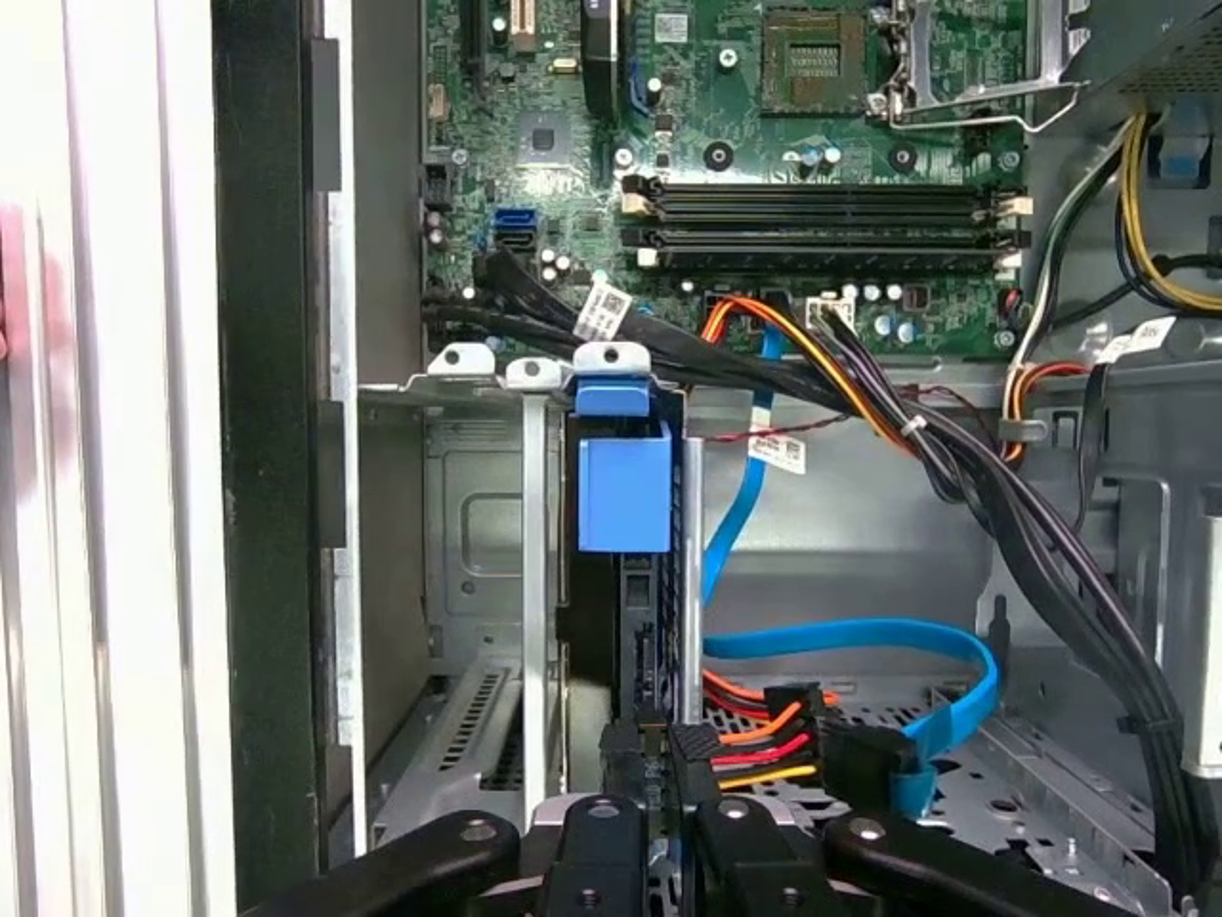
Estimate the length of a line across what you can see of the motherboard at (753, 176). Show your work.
Real size ≈ 24.3 cm
Opposite edges: (424, 173), (1022, 179)
Apparent size = √((1022 - 424)² + (179 - 173)²) = 598 px
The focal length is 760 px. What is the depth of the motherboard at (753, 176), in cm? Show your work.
Depth = focal length · real size / apparent size = 760 · 24.3 / 598 = 30.9 cm
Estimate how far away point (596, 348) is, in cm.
17.2
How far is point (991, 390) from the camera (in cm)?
31.8
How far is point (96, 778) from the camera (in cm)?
34.4
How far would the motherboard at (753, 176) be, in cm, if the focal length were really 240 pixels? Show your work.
Depth = focal length · real size / apparent size = 240 · 24.3 / 598 = 9.8 cm
